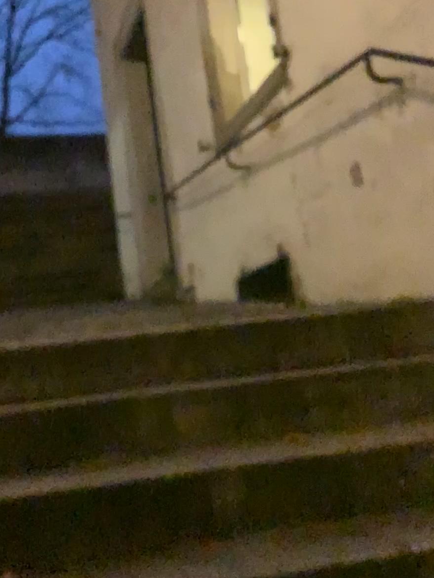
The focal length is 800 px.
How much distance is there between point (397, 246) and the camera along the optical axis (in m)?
2.83

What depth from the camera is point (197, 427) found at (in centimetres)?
204

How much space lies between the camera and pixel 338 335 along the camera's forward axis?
98.2 inches

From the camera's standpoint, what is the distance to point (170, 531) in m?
1.74

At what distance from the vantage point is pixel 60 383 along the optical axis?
7.32 ft

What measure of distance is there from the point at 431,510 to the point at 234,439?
0.49 meters

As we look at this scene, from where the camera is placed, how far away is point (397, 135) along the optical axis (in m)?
2.76

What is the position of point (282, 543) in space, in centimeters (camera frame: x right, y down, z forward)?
(14, 53, 168)

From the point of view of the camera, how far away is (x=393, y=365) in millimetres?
2317

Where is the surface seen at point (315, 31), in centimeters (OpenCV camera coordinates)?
(40, -105, 329)

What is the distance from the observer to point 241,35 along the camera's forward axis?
484 centimetres

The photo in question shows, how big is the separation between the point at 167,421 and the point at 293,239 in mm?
1790

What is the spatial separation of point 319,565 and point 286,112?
98.7 inches

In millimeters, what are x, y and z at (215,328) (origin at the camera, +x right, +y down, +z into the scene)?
(-4, 123, 2510)

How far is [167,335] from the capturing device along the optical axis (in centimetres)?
250

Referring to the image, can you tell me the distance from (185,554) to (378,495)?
1.50ft
